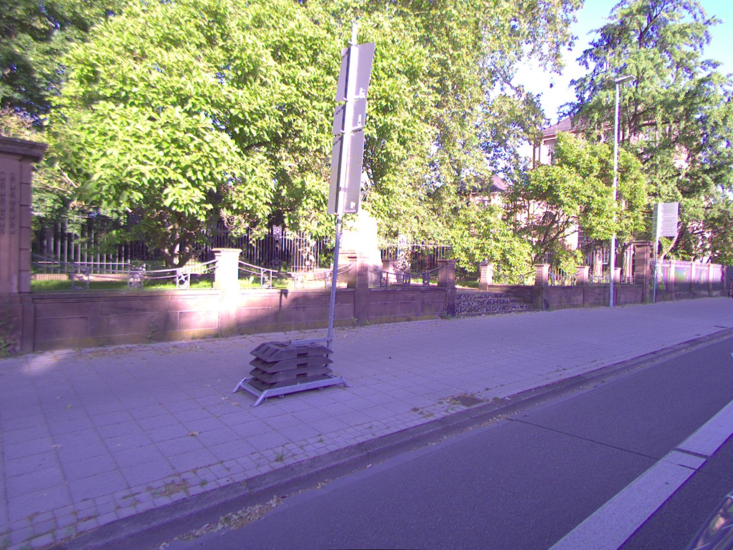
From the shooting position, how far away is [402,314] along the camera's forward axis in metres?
10.7

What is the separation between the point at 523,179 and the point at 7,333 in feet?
63.5

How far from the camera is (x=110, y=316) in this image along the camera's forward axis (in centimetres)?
683

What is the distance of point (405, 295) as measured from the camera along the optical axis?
424 inches

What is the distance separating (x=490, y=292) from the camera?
1472 centimetres

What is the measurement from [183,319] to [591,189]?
15.2m

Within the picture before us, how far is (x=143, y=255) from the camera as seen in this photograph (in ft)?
47.2

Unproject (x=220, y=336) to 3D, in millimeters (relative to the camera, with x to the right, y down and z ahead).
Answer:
(-2462, 997, 7749)

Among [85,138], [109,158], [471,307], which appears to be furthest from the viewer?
[471,307]

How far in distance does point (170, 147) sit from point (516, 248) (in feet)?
48.9

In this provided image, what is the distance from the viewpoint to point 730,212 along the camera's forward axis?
3055 centimetres

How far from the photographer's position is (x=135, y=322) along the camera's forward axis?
7.06 metres

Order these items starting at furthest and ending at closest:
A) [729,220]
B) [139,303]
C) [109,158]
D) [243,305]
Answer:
1. [729,220]
2. [243,305]
3. [139,303]
4. [109,158]

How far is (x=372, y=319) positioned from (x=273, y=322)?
8.05 ft

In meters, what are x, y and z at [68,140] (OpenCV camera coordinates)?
(-3.94, -1.71, 6.10)

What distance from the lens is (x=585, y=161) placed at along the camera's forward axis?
59.1 feet

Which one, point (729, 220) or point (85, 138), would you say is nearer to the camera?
point (85, 138)

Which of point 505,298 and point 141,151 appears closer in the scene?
point 141,151

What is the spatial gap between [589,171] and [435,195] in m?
20.8

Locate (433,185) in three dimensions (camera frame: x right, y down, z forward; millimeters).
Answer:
(5677, -7256, 38108)

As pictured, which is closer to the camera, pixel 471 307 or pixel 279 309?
pixel 279 309

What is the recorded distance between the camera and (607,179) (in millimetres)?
18491

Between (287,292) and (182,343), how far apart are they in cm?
220
